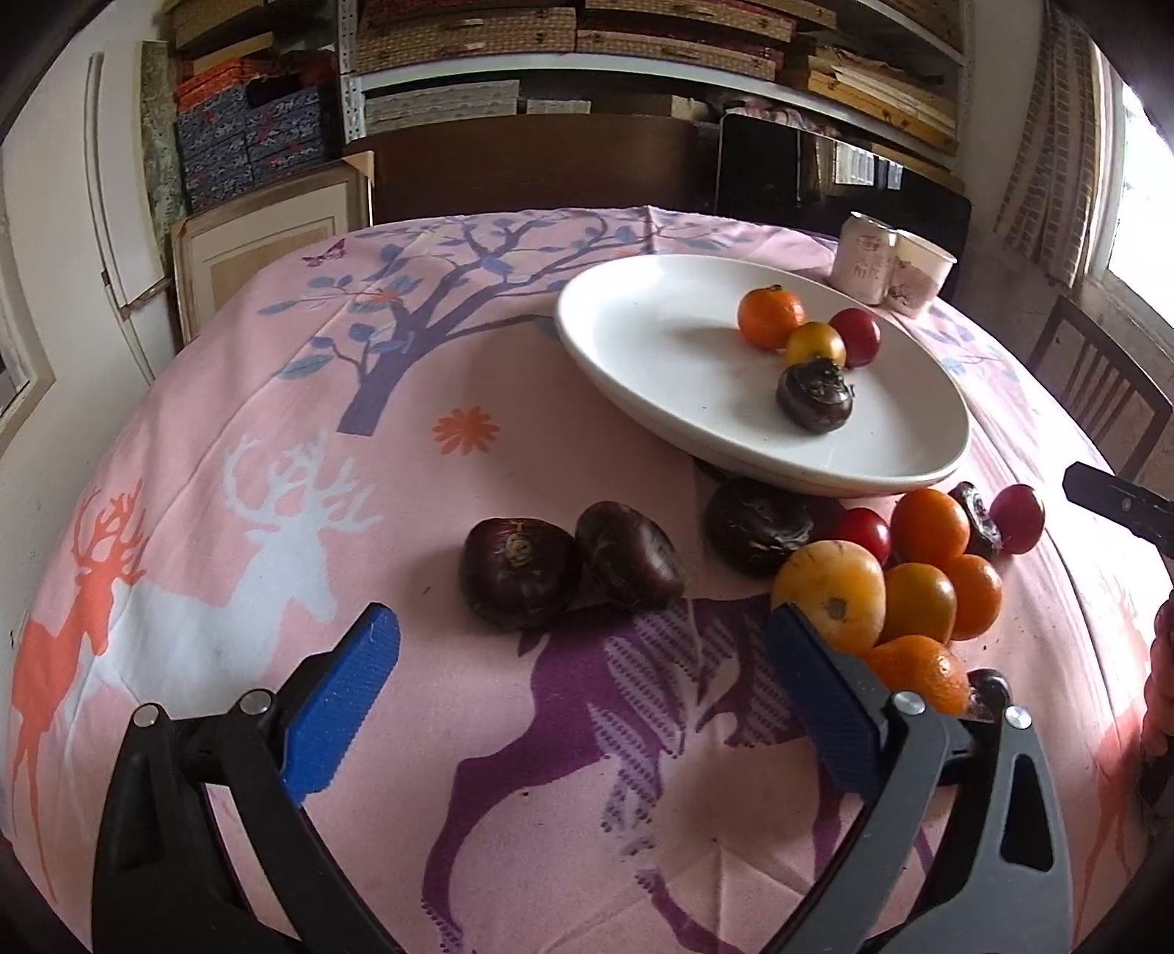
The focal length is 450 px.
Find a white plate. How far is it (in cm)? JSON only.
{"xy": [650, 326], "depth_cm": 27.5}
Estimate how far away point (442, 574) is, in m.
0.159
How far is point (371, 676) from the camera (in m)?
0.091
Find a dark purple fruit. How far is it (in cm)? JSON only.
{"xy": [519, 568], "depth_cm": 14.1}
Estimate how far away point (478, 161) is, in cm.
87.6
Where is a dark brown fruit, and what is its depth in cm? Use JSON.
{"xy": [756, 525], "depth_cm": 15.2}
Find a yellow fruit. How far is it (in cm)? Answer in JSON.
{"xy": [833, 581], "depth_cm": 12.2}
